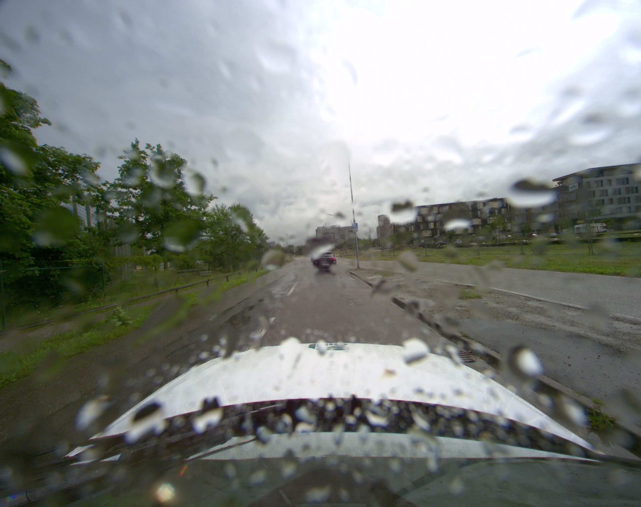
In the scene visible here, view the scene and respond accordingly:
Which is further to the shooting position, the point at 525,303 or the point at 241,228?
the point at 241,228

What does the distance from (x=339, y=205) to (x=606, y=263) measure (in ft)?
45.4

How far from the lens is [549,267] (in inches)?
330

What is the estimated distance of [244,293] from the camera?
9.63 metres

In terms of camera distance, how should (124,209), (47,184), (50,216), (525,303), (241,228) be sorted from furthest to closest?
(241,228), (124,209), (50,216), (47,184), (525,303)

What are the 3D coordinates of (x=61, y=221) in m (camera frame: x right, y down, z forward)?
(-11.68, -1.34, 10.63)

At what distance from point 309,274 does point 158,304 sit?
10489 millimetres

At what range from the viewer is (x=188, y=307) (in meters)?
8.02

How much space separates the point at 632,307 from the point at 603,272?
3.90 meters

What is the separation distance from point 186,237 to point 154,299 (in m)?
11.6

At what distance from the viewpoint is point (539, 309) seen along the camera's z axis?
182 inches

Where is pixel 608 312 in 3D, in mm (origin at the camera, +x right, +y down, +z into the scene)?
(4885, 1032, 4127)

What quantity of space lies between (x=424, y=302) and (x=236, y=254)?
21.9 meters

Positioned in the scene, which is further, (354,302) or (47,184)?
(47,184)

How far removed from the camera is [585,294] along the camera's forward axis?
5.11m

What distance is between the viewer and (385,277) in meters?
11.3

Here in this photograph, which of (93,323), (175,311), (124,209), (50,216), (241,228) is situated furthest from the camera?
(241,228)

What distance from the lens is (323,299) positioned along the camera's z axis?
739 cm

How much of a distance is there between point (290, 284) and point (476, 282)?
23.8 feet

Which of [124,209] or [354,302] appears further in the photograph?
[124,209]

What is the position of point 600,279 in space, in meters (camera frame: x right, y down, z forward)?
(7.11, 0.70, 6.19)

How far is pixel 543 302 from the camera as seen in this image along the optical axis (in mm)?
5135

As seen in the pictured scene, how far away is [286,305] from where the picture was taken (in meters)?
6.70
